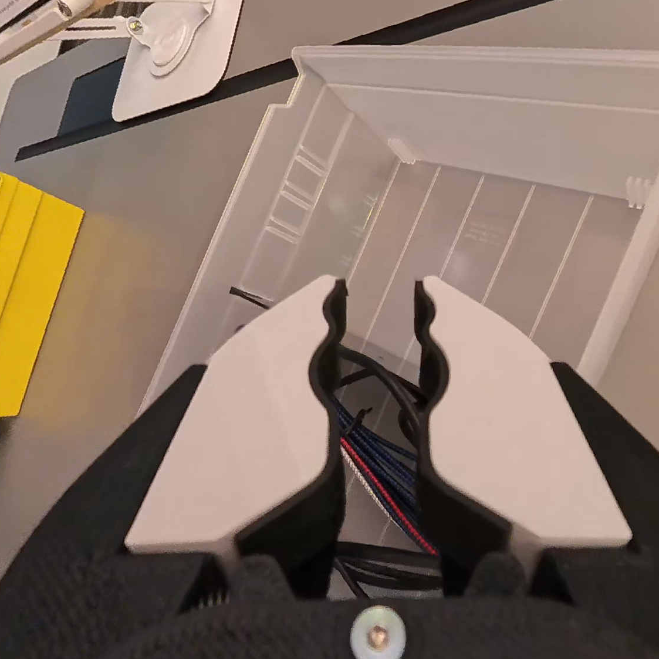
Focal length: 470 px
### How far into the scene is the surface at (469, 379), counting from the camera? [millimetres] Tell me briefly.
89 millimetres, roughly.

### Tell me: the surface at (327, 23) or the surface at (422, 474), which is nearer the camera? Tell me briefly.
The surface at (422, 474) is closest.

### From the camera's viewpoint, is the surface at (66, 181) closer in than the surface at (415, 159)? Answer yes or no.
no

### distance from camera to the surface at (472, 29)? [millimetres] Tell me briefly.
The camera is 314 millimetres from the surface at (472, 29).

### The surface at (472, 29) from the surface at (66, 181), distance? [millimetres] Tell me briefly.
approx 594 millimetres

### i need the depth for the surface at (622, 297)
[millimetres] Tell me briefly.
154 millimetres, roughly.

